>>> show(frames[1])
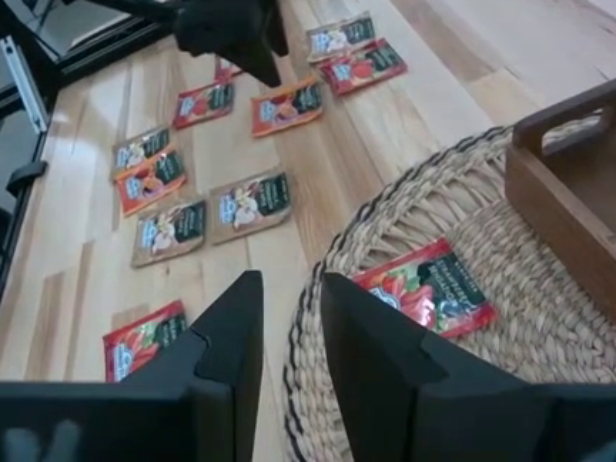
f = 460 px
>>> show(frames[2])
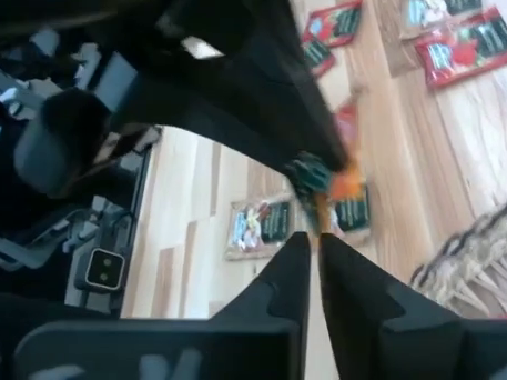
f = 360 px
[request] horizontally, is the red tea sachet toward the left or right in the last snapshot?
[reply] right
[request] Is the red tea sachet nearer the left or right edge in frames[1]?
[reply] right
